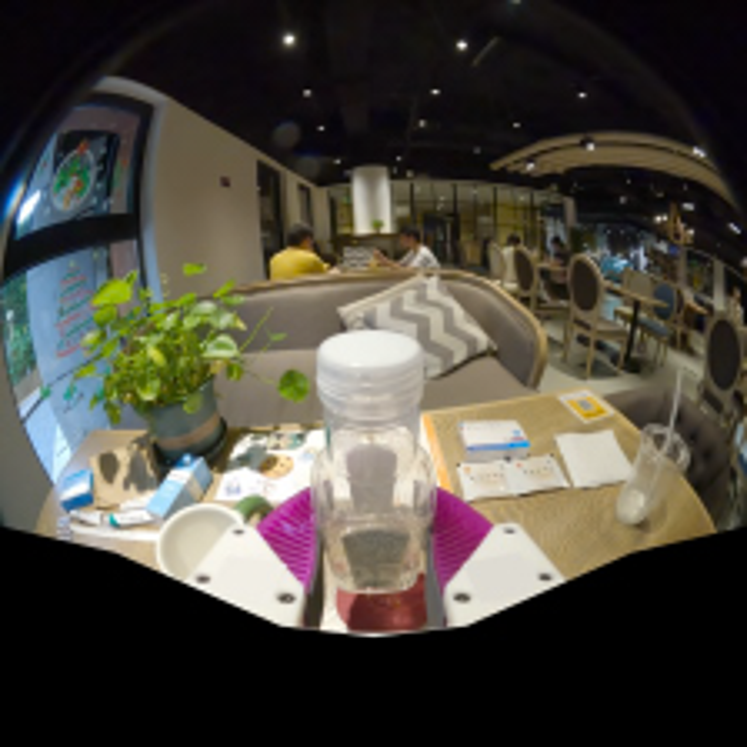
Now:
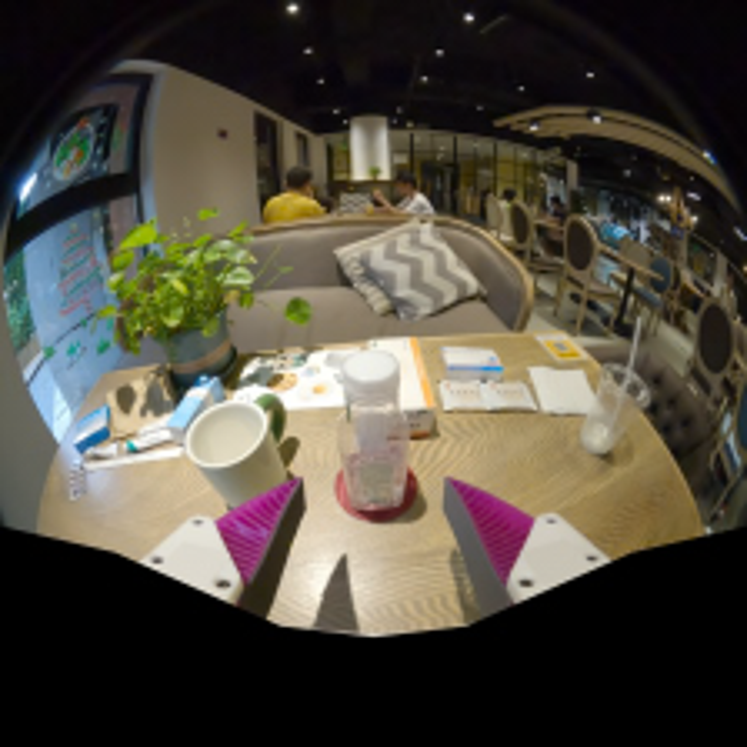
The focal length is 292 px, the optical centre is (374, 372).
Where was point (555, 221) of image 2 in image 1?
[557, 263]
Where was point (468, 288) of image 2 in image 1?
[478, 344]
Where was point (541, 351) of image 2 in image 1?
[566, 414]
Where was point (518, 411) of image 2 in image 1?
[548, 492]
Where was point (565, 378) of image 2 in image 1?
[594, 443]
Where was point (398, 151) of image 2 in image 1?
[399, 203]
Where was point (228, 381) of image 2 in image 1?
[216, 462]
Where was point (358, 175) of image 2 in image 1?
[361, 228]
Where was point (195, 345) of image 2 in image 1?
[177, 420]
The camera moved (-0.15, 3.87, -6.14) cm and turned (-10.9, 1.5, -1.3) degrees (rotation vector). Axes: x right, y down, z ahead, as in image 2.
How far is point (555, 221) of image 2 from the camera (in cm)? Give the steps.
Same point in image 1: (557, 263)
Lens distortion: too large to triangulate
Estimated depth ≈ 288.1 cm
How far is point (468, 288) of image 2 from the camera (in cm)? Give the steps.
Same point in image 1: (478, 344)
Lens distortion: small
Without the rotation = (478, 344) rotated by (10.9, -1.5, 1.3) degrees = (474, 289)
Shift in x = 474 − 468 = 6 px, too small to triangulate
Estimated depth ≈ 114.1 cm
